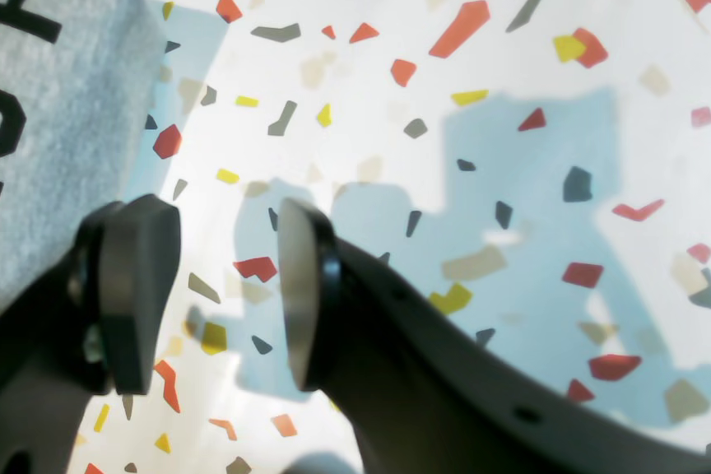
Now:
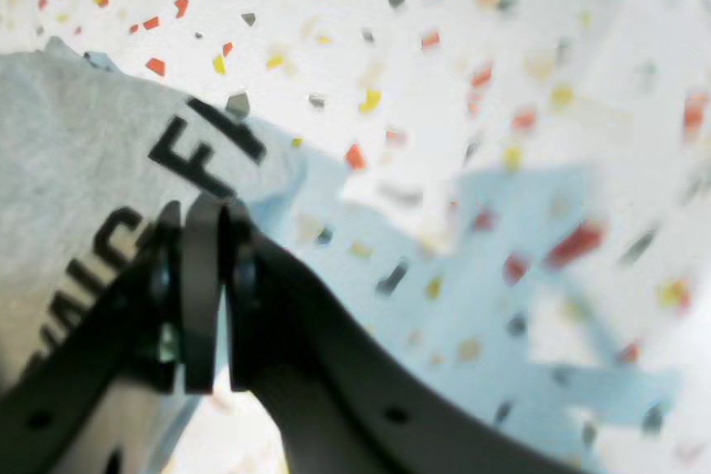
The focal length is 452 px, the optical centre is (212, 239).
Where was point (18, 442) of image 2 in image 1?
on the gripper
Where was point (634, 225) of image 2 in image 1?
out of view
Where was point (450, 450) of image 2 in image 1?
on the gripper
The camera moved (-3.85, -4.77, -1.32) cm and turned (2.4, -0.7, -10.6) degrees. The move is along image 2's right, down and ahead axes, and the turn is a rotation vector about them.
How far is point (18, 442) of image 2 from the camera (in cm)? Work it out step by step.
In image 1: it moves with the camera, so can't triangulate
Estimated depth ≈ 5.3 cm
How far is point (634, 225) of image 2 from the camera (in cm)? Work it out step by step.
In image 1: out of view, so can't triangulate
Estimated depth ≈ 16.0 cm
